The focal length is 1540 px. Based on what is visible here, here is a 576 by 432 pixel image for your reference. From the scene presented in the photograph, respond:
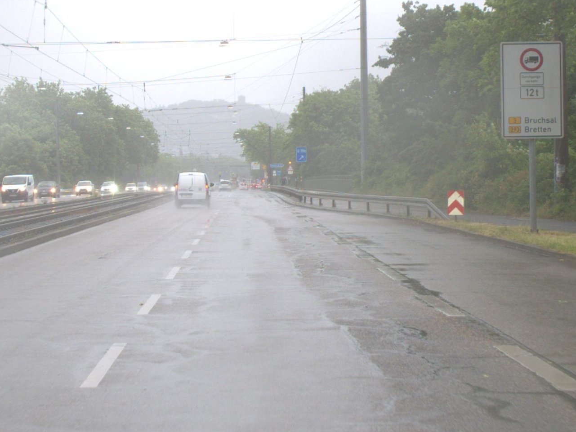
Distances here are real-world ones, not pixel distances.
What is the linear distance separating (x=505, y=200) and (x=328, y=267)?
3312cm

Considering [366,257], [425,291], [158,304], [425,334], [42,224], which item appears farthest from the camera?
[42,224]

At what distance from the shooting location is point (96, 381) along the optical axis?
1163cm

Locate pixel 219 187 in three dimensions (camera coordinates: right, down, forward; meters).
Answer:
(-3.39, -1.39, 75.90)

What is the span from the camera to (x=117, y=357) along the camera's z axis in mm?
12926

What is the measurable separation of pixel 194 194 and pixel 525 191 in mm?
25184

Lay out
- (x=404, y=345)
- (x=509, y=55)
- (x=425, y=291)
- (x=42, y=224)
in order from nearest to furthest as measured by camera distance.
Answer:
(x=404, y=345) → (x=425, y=291) → (x=42, y=224) → (x=509, y=55)

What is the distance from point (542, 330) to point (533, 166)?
44.4 meters

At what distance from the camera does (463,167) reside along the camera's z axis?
64770mm

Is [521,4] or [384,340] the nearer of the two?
[384,340]

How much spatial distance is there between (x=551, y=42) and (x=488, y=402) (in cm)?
2837

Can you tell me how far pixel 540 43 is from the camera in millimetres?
37720

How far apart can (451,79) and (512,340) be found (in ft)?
215

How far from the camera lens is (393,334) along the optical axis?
49.3ft

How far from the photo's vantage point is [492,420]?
9897 millimetres

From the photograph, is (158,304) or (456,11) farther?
(456,11)

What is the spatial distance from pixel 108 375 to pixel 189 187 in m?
64.1

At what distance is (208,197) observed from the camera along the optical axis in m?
75.7

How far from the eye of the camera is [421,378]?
11820 millimetres

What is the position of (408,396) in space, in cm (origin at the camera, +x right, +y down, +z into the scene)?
(85, 125, 1081)

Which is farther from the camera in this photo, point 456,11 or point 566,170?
point 456,11

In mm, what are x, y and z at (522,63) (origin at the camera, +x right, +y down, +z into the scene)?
(5737, -3711, 37792)

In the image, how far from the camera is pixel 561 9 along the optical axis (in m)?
42.3
